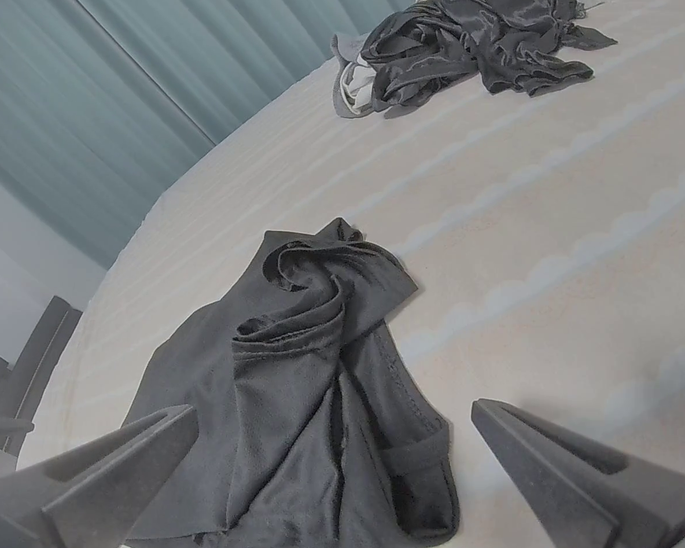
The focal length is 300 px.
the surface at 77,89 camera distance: 1154 mm
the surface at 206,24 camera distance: 1087 mm
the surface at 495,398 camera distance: 126 mm
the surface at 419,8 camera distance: 331 mm
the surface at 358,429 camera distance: 141 mm
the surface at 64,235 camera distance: 1844 mm
